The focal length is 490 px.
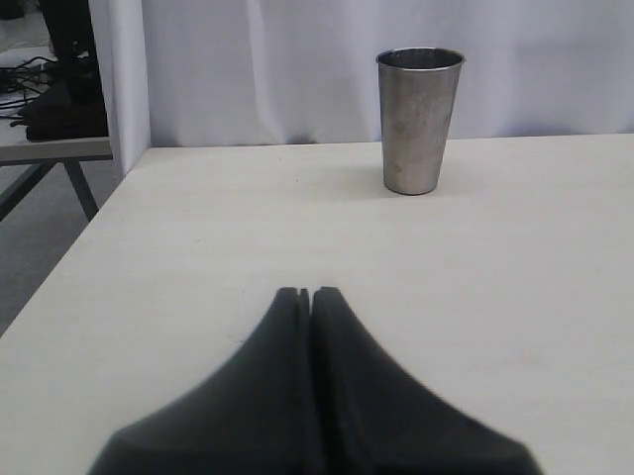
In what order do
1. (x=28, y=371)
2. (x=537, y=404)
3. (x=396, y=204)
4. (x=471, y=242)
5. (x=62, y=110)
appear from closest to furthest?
1. (x=537, y=404)
2. (x=28, y=371)
3. (x=471, y=242)
4. (x=396, y=204)
5. (x=62, y=110)

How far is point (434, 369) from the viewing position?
340 mm

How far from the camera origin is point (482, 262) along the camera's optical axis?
43.9 centimetres

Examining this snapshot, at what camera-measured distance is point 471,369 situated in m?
0.34

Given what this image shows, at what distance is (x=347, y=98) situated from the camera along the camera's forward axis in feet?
2.16

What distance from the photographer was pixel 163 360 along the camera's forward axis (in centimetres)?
36.0

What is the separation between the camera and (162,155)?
68.8cm

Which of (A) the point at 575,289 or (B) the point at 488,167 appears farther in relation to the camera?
(B) the point at 488,167

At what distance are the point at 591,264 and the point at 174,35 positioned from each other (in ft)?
1.75

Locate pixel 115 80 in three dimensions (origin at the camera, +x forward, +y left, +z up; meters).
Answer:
(0.627, 0.254, 0.172)

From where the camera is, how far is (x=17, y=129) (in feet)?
2.65

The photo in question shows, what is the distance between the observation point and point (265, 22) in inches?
23.74

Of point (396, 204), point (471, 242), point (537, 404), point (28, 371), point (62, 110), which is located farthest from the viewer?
point (62, 110)

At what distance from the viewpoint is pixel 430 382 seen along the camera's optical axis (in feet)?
1.08

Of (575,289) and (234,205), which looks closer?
(575,289)

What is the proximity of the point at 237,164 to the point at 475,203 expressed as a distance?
30.7cm

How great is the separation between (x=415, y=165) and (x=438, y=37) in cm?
19.6

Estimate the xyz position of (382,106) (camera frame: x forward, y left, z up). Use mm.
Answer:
(517, -72, 115)

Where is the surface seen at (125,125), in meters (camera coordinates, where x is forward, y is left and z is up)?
(0.646, 0.250, 0.119)

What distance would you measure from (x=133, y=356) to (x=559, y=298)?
334mm

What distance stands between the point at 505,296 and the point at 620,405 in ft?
0.37

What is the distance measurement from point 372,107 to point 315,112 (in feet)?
0.26

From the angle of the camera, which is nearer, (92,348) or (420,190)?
(92,348)
